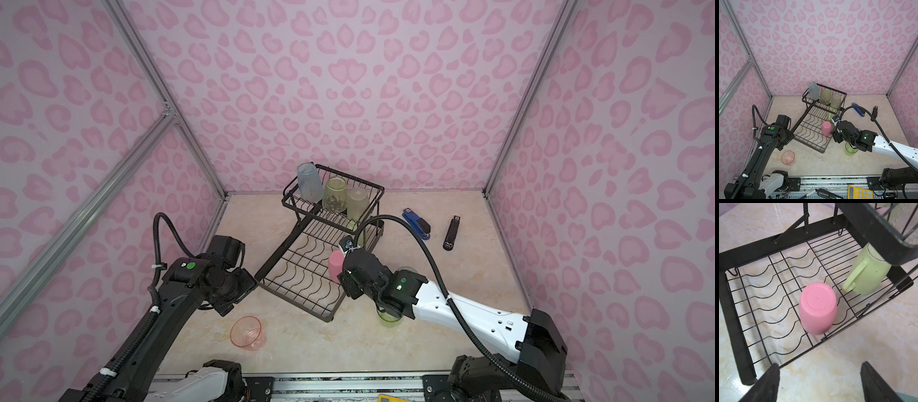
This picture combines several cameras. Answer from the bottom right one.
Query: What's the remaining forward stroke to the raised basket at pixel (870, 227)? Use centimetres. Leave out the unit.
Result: 4
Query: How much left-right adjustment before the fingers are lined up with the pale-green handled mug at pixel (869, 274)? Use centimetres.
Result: right by 11
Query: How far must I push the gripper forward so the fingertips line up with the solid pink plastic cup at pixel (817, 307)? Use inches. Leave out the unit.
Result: 4
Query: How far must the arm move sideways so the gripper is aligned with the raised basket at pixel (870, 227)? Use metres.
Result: right by 0.04
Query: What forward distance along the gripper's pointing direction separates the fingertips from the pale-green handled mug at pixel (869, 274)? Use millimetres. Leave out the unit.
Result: 186
